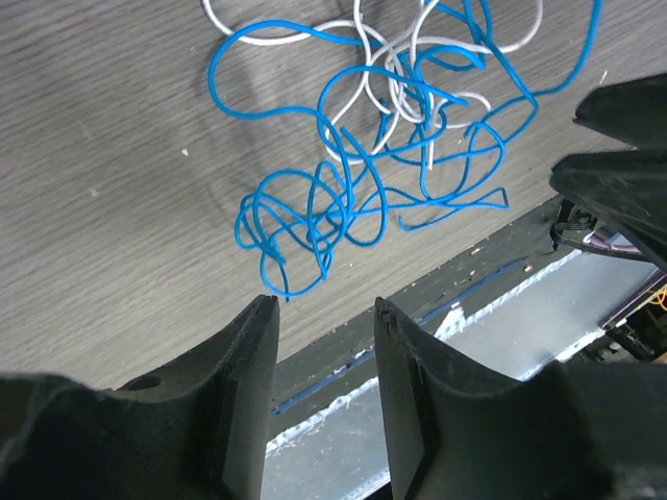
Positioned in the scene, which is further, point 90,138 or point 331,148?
point 331,148

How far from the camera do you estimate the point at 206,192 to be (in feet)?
0.54

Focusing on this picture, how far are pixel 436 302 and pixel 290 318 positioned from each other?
14.1cm

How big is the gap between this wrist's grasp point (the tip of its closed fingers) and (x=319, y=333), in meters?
0.14

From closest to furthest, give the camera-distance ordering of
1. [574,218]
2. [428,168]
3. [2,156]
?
1. [2,156]
2. [428,168]
3. [574,218]

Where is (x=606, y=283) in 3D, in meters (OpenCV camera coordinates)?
(0.382, 0.045, 0.570)

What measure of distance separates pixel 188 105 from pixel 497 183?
0.668ft

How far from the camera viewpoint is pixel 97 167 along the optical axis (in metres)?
0.14

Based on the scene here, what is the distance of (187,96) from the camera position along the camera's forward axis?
0.451ft

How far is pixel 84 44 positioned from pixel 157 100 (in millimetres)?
25

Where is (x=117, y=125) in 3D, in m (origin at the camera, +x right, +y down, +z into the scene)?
(-0.071, -0.042, 0.133)

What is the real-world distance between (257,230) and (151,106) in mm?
63

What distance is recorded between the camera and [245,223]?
0.18 m

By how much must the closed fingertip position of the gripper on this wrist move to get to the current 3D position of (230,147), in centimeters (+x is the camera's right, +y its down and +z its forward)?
(-3.7, -5.9, 0.8)

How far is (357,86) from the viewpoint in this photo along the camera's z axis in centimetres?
16.8

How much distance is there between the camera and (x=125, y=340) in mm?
197

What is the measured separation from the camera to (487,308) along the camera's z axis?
40.1 cm

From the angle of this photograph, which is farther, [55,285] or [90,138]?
[55,285]

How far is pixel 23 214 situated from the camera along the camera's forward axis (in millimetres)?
136

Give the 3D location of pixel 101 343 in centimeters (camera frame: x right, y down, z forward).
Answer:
(-10.9, 4.3, 19.1)

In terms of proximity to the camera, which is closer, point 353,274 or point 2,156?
point 2,156

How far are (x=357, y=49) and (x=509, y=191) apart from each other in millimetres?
171

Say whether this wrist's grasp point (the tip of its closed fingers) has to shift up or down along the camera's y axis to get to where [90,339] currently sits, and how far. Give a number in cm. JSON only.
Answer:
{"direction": "down", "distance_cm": 2.1}

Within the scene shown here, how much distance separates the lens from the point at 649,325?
3419 millimetres

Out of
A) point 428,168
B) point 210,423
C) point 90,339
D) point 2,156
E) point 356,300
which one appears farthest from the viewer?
point 356,300

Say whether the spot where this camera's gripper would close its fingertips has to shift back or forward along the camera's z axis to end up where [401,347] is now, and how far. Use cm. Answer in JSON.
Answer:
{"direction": "back", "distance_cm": 5.7}

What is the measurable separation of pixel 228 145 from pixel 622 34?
23.3 centimetres
